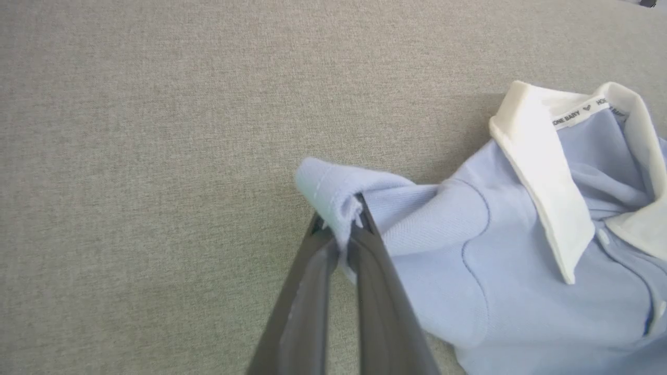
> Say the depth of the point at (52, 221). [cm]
13 cm
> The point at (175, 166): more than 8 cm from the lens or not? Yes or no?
yes
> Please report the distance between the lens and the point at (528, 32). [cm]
24 cm
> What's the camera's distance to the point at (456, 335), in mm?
132 mm
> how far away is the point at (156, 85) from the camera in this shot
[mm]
159 mm
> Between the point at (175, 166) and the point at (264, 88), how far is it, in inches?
3 in
